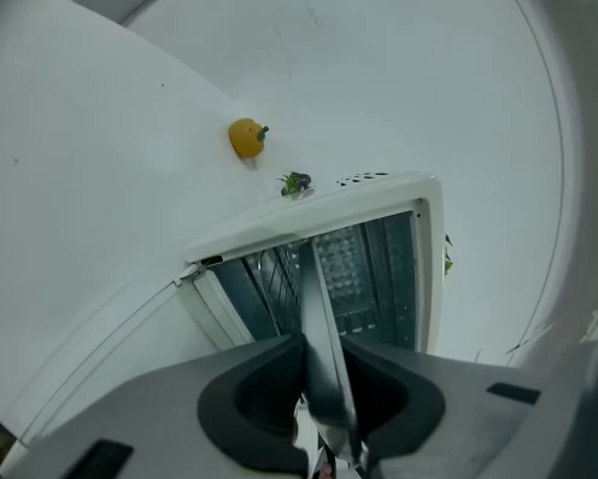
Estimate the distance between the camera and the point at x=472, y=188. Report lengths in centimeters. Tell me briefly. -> Roughly 46.8 centimeters.
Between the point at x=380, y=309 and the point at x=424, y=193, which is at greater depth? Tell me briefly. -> The point at x=380, y=309, by depth.
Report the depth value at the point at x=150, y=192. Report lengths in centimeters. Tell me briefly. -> The point at x=150, y=192 sits about 16.9 centimeters away.
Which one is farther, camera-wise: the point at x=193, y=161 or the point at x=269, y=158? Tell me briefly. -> The point at x=269, y=158 lies farther out.
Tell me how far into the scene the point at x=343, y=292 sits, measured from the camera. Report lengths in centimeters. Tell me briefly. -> It's about 46.0 centimeters away.
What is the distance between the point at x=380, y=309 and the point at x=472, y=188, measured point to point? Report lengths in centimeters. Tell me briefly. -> I'd say 53.8 centimeters.
